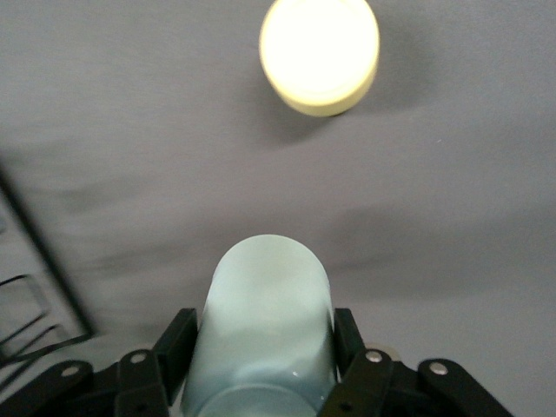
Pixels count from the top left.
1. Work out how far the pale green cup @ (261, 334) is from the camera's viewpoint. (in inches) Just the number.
4.9
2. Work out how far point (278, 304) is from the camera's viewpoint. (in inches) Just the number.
5.5
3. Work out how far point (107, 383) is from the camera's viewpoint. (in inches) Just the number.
4.2
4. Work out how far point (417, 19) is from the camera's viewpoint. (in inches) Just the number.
8.7
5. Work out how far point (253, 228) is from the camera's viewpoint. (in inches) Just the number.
11.1
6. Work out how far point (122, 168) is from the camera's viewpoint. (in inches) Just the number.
11.0
